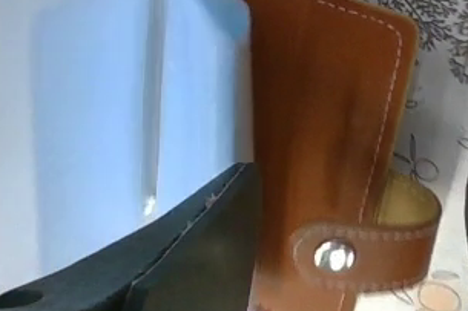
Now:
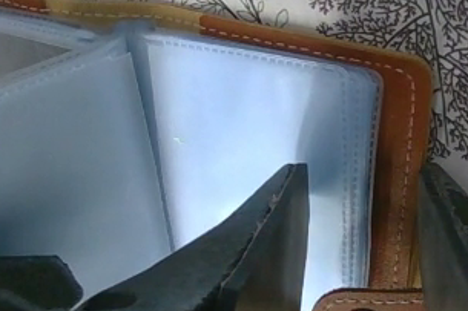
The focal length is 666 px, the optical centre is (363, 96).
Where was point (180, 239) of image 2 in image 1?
[157, 162]
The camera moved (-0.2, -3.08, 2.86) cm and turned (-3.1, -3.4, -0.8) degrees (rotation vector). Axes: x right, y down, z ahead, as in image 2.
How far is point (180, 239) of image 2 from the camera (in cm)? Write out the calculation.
Same point in image 1: (157, 162)
Lens distortion: small
Corrected for the turn = (157, 162) rotated by (3.1, 3.4, 0.8) degrees = (200, 122)
Parallax in y = 122 − 239 = -117 px
Pixels from centre = 122 − 96 = 26 px
Depth = (focal length × move down − pixels from centre × move ahead) / parallax = (666 × (-3.08) − 26 × 2.86) / (-117) = (-2051.28 − 74.36) / (-117) = -2125.64 / (-117) = 18.2 cm
